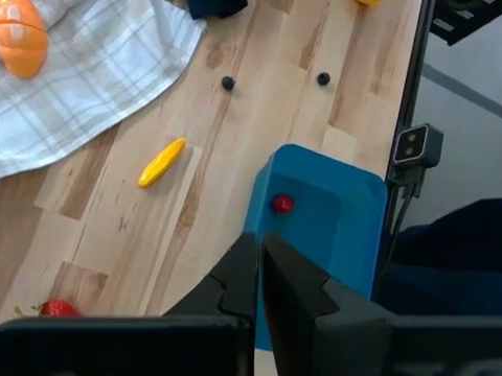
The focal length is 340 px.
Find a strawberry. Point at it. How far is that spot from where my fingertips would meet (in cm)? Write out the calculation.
Where the fingertips would meet: pixel (264, 250), depth ~ 11.0 cm
Strawberry: pixel (56, 307), depth ~ 30.1 cm
Ahead = object depth - fingertip depth = 30.1 - 11.0 = 19.1 cm
Right of the fingertips ~ -16.8 cm
Down from the fingertips ~ 8.5 cm
Straight-line distance = sqrt(ahead**2 + right**2 + down**2) = sqrt(19.1**2 + (-16.8)**2 + 8.5**2) = 26.8 cm
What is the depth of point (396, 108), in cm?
45.1
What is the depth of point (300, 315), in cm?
6.5
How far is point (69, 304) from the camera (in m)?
0.312
